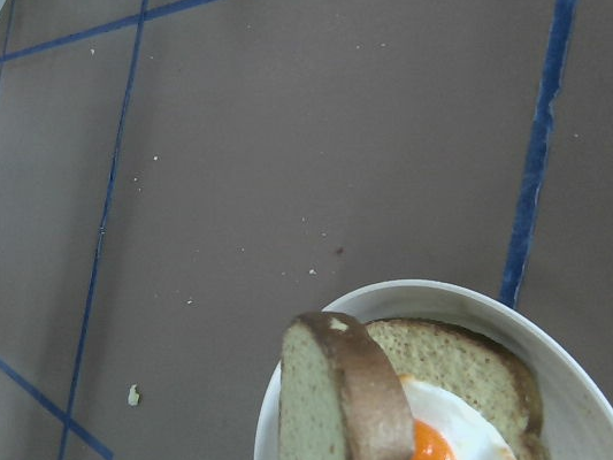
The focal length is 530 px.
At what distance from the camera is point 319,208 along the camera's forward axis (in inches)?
13.14

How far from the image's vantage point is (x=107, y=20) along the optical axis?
1.879ft

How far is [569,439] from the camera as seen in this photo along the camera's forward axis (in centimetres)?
20.7

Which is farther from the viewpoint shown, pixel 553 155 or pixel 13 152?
pixel 13 152

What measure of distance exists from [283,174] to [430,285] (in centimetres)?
15.3

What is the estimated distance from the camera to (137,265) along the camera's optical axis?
1.543 feet

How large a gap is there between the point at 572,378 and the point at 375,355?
0.277 feet

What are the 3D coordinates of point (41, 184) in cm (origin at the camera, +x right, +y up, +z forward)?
(-31.5, 5.4, 63.8)

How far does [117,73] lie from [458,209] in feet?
1.339

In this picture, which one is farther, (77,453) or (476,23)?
(77,453)

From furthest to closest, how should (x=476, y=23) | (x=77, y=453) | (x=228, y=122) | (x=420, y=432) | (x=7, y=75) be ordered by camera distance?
(x=7, y=75)
(x=77, y=453)
(x=228, y=122)
(x=476, y=23)
(x=420, y=432)

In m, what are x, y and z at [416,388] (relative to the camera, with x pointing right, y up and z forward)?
(0.049, -0.070, 0.233)

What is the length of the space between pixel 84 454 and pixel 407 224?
15.37 inches

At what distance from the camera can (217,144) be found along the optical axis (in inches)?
16.30

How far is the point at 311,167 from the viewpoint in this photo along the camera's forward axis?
0.343 m

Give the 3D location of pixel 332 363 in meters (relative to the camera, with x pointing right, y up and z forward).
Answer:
(0.008, -0.042, 0.164)

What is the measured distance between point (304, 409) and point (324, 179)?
0.593ft

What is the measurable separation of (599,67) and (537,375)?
0.137 meters

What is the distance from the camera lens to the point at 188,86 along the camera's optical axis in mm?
452

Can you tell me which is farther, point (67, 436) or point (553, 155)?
point (67, 436)

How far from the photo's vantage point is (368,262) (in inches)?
11.93

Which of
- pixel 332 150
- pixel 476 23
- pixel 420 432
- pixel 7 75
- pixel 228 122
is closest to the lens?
pixel 420 432

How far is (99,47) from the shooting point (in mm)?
577
